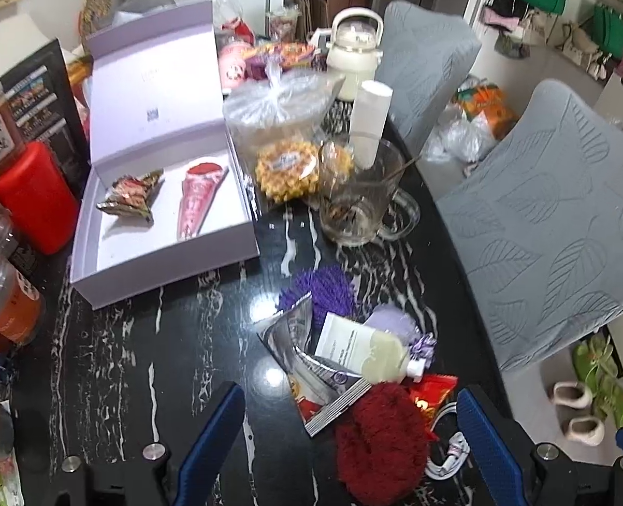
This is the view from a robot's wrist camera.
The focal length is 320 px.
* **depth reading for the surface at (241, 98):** 41.1 centimeters.
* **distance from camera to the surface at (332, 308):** 32.2 centimeters.
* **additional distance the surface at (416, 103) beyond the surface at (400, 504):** 41.6 centimeters.
